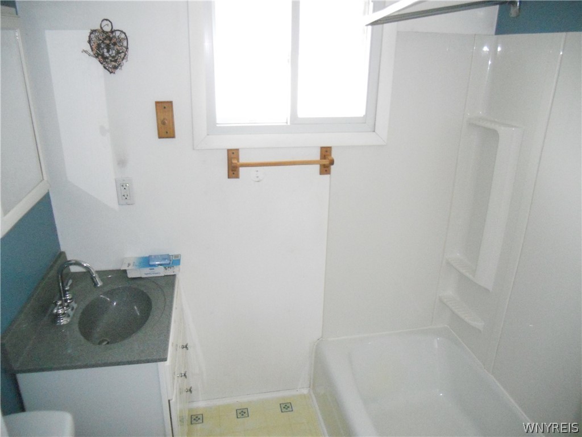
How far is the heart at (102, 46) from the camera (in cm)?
167.4
